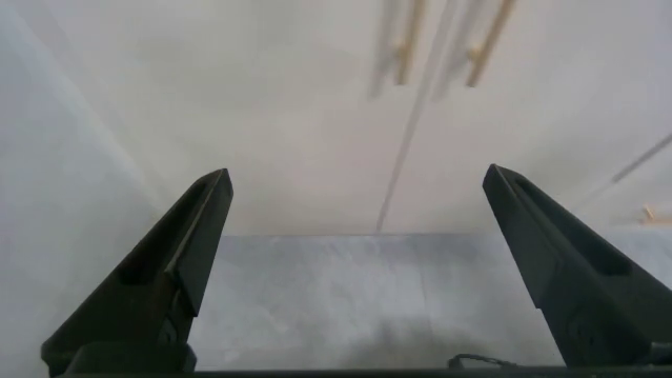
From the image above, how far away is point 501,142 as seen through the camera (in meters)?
0.463

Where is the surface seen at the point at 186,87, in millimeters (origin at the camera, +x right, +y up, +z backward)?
(-162, 110, -371)

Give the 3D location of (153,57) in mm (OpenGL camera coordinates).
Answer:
(-182, 131, -340)

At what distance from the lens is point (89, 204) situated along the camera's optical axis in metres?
0.428

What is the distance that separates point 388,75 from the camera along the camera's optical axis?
36.6 cm

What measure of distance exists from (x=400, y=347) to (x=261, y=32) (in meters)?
0.672

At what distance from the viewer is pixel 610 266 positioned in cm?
9.8

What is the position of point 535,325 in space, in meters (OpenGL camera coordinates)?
(0.457, -0.312, -0.774)

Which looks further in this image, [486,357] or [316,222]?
[486,357]

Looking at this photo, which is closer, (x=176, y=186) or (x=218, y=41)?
(x=218, y=41)

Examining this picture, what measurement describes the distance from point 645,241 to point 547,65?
0.832 metres

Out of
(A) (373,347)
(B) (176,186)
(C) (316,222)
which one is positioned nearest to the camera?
(B) (176,186)

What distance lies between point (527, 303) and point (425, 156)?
54.9 cm

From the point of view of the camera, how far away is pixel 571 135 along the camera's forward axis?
1.501 feet

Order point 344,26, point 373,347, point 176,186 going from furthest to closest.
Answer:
point 373,347
point 176,186
point 344,26

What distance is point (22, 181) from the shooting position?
335mm

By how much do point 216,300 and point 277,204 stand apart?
0.324 m

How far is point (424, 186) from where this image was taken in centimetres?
54.3

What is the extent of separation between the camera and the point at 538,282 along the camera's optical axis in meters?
0.110

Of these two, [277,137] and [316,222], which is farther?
[316,222]

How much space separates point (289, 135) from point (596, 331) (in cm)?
38.8

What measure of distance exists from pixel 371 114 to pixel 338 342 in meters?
0.526

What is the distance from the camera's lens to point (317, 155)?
1.540 feet
